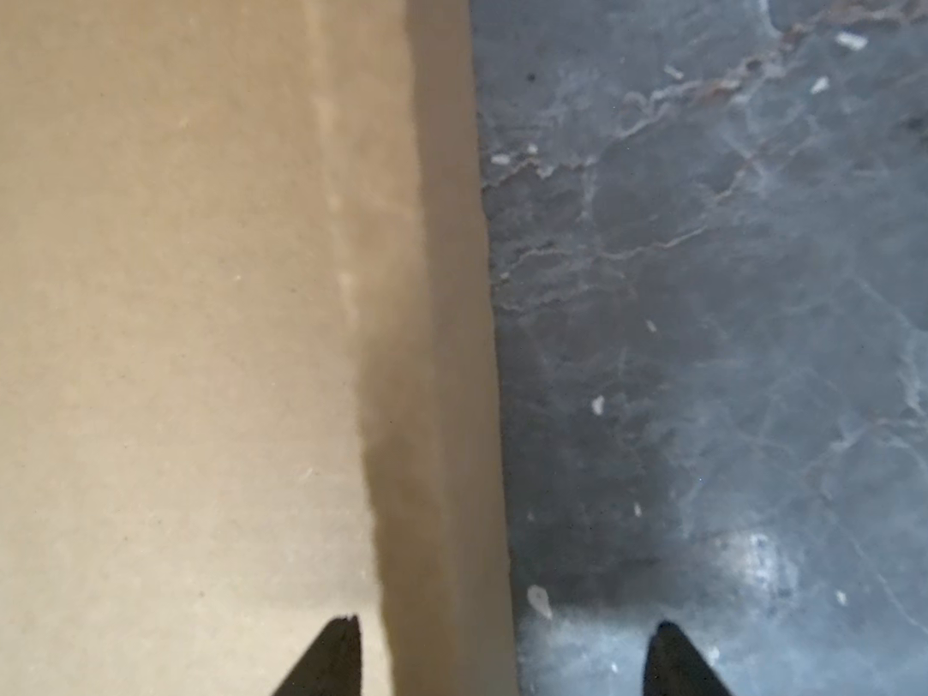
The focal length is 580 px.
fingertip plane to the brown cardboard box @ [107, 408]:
3.1 centimeters
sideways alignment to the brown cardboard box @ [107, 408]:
left 7.4 centimeters
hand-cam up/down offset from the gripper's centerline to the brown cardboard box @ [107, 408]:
up 2.3 centimeters
